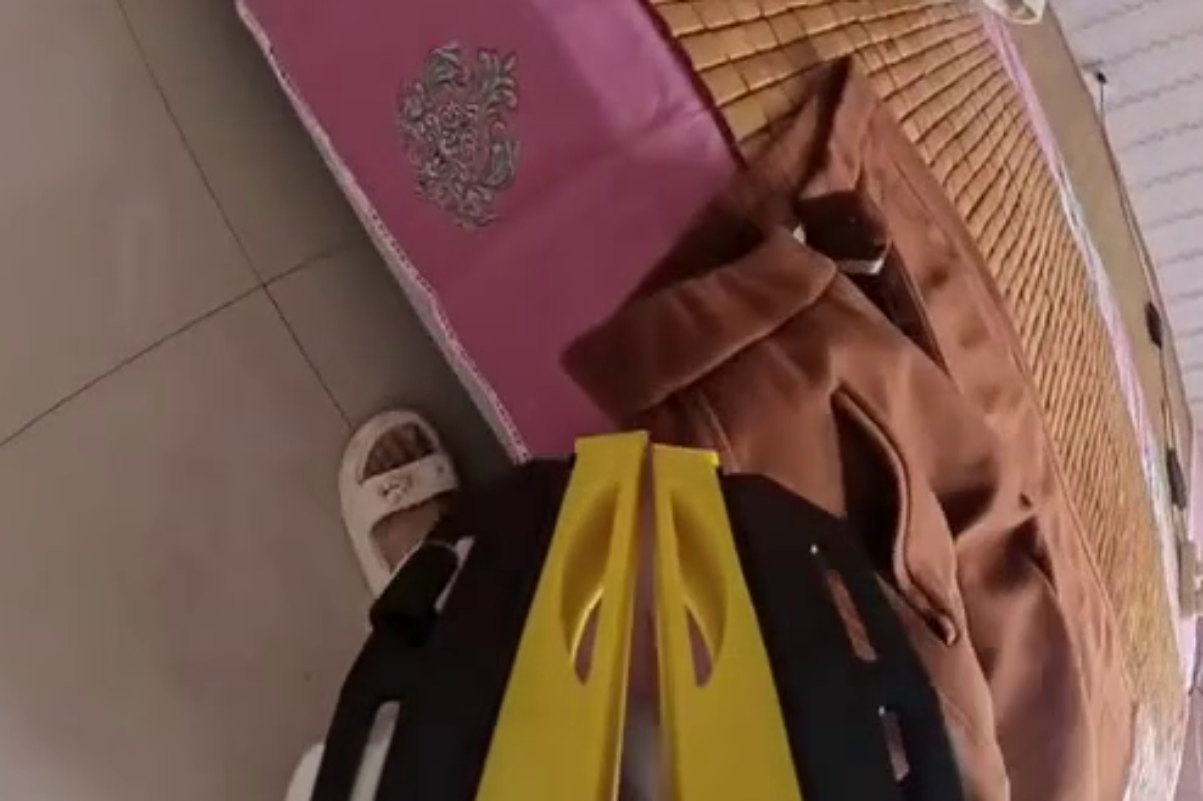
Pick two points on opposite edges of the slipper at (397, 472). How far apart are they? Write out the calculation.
Actual size ≈ 15.7 cm
Opposite edges: (349, 538), (433, 424)
Size in pixels = √((433 - 349)² + (538 - 424)²) = 142 px
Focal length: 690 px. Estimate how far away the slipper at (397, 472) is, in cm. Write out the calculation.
Depth = focal length × actual size / size in pixels = 690 × 15.7 / 142 = 76.3 cm
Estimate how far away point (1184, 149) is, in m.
1.692
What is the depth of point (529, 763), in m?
0.068
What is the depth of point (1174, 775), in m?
1.286
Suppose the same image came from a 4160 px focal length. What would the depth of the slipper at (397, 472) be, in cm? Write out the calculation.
Depth = focal length × actual size / size in pixels = 4160 × 15.7 / 142 = 459.9 cm
